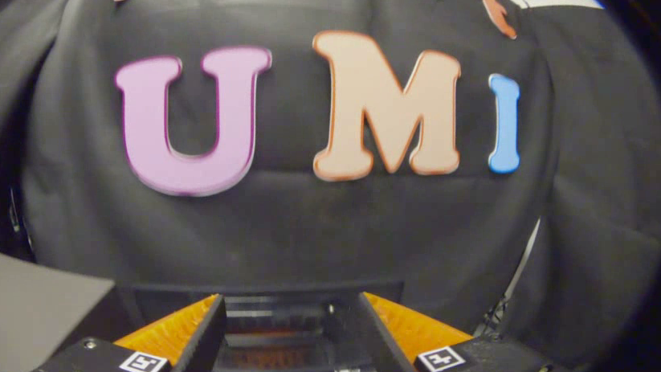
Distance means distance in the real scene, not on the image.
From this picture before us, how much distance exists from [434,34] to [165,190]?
2.376 feet

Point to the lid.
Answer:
[273,353]

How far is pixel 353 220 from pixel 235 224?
0.768 feet

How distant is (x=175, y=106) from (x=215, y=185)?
0.187 meters

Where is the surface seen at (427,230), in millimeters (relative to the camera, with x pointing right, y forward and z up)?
(235, 595, -118)

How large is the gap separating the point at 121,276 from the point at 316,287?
461 mm

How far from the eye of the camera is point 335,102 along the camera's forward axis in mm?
470

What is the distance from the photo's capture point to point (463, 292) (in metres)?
0.708

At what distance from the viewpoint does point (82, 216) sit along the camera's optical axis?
0.375 meters

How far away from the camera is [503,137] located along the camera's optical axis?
62.5 centimetres

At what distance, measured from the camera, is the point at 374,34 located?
0.467m

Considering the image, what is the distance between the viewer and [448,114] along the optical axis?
1.795ft

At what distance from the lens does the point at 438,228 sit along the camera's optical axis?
60.5cm

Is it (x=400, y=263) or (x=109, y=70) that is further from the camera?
(x=400, y=263)

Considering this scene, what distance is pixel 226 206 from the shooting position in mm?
457

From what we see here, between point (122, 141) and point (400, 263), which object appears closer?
point (122, 141)

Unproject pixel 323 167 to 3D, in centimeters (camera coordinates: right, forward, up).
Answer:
(-1.3, 48.9, 3.9)
